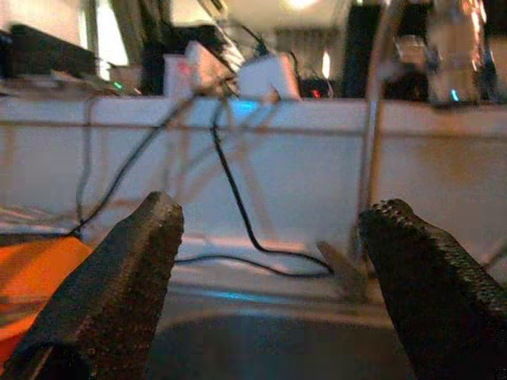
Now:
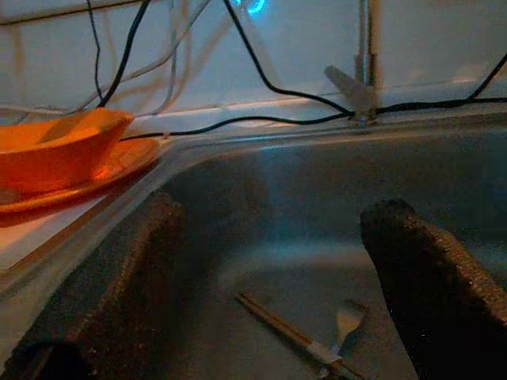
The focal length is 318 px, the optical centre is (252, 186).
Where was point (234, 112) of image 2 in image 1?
[218, 249]
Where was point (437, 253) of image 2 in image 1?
on the gripper
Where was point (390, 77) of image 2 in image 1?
hidden
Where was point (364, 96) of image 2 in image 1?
[357, 276]
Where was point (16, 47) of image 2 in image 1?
[6, 146]
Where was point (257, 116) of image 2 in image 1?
[240, 258]
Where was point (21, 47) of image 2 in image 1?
[12, 146]
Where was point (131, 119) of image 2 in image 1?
hidden
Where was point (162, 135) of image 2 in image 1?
hidden
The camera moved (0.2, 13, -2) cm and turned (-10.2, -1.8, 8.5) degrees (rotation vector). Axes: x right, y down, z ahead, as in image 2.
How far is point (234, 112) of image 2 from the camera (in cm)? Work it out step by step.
Match in image 1: (218, 249)
Lens distortion: small
With the camera's turn undone = (218, 249) rotated by (10.2, 1.8, -8.5) degrees = (234, 195)
Disparity in y = 195 - 112 = 83 px
Pixels from centre = 195 - 186 = 9 px
Depth = (focal length × move down - pixels from centre × move ahead) / disparity = (318 × 13 - 9 × (-2)) / 83 = (4134 - (-18)) / 83 = 4152 / 83 = 50.0 cm
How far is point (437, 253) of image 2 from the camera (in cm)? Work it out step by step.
Match in image 1: it moves with the camera, so can't triangulate
Depth by eye ≈ 6.9 cm
